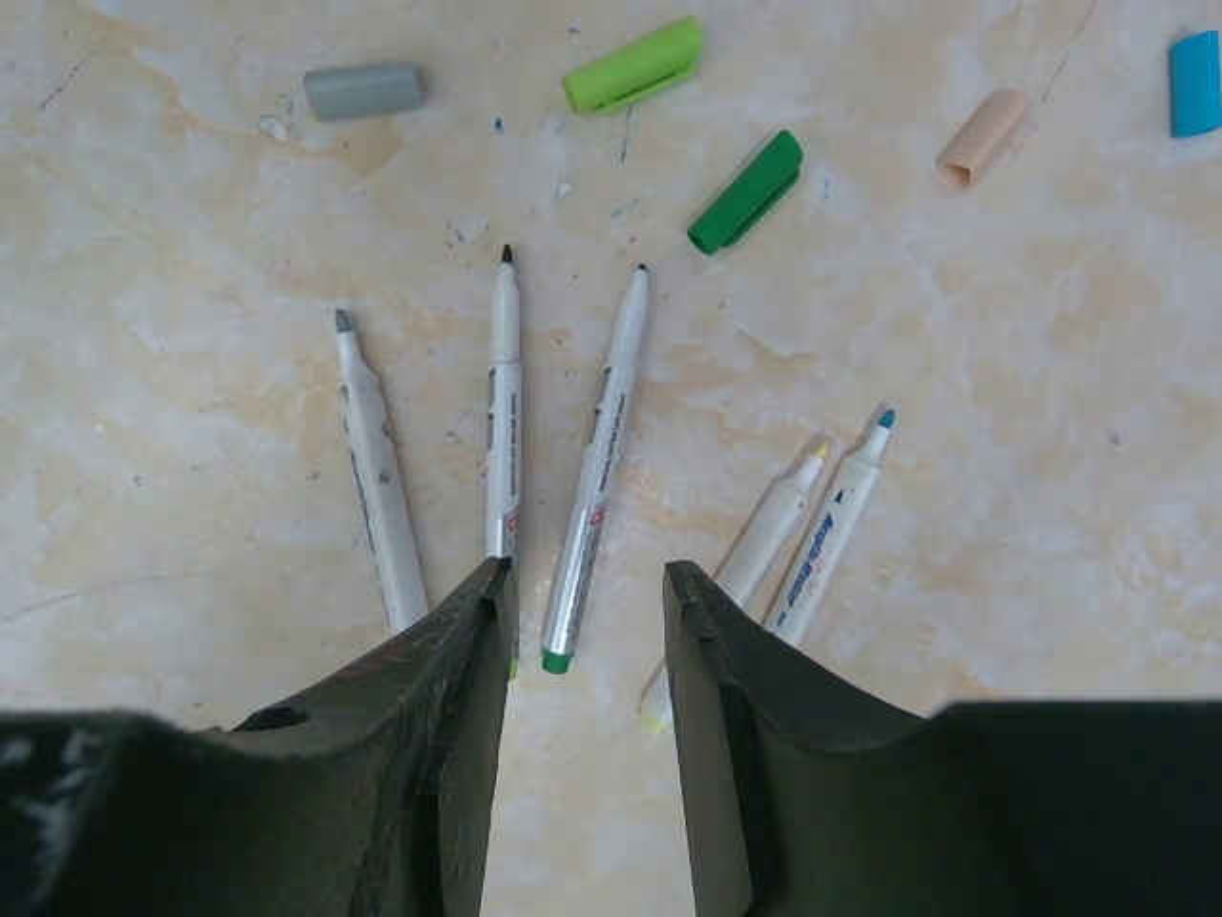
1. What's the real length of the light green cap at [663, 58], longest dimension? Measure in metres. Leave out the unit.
0.042
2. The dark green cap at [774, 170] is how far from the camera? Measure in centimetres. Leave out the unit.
22.4
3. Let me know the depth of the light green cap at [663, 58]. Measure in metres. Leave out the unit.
0.215
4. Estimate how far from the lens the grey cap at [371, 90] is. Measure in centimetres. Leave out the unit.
20.6
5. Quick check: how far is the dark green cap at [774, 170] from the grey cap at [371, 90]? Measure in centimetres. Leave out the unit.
11.8
